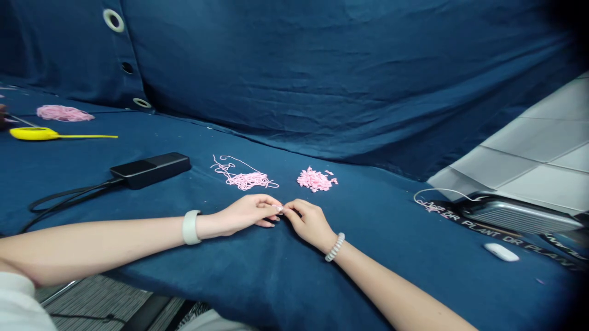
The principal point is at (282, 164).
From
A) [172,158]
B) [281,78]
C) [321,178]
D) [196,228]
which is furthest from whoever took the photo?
[281,78]

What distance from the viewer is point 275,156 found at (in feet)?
1.960

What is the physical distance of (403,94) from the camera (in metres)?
0.484

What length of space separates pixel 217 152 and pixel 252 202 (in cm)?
34.2

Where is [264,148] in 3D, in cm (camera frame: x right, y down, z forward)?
(-8.1, -9.6, 63.7)

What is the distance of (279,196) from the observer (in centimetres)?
37.0

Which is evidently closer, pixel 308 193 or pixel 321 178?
pixel 308 193

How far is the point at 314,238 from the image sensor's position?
0.794ft

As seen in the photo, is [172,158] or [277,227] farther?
[172,158]

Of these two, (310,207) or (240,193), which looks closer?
(310,207)

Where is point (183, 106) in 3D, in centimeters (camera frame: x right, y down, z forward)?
(-49.5, -39.0, 71.8)

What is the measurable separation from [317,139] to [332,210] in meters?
0.433

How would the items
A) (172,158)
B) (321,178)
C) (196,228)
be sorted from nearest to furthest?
(196,228)
(172,158)
(321,178)

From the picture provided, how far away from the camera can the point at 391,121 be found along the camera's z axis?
534 millimetres

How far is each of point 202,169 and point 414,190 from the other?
0.793m

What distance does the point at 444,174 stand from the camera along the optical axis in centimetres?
61.2

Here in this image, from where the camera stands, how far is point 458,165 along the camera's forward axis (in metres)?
0.569

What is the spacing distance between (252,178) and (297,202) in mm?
176

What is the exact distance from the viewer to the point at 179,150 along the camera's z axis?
47.2 centimetres

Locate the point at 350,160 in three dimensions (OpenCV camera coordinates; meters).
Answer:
(0.306, -0.029, 0.661)

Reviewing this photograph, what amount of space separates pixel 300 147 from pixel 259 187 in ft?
1.249

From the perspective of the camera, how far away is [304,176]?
0.470 m

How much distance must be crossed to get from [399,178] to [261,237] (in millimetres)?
714
